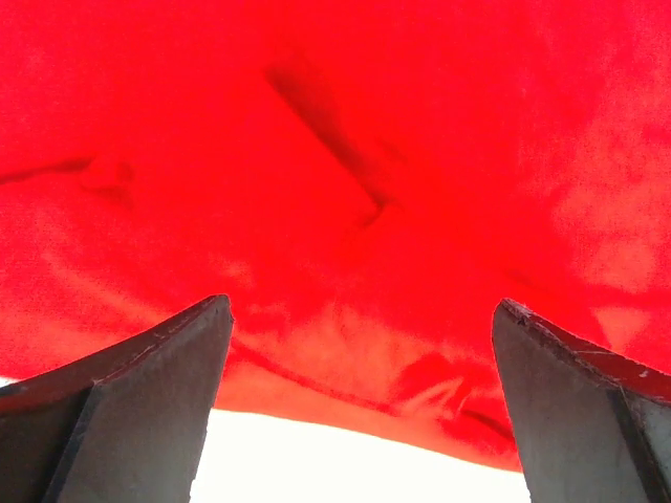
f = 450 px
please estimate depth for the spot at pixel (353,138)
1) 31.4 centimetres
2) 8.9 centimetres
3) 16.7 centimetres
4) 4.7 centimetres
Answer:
3) 16.7 centimetres
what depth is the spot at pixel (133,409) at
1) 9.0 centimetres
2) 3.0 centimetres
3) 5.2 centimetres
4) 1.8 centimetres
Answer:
1) 9.0 centimetres
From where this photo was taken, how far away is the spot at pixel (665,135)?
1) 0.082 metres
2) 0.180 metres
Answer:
2) 0.180 metres
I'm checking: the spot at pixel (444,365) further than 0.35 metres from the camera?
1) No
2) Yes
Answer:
1) No
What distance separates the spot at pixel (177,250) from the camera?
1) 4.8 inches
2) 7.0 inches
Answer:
2) 7.0 inches
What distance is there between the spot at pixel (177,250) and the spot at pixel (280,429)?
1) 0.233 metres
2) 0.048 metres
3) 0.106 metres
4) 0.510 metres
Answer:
3) 0.106 metres
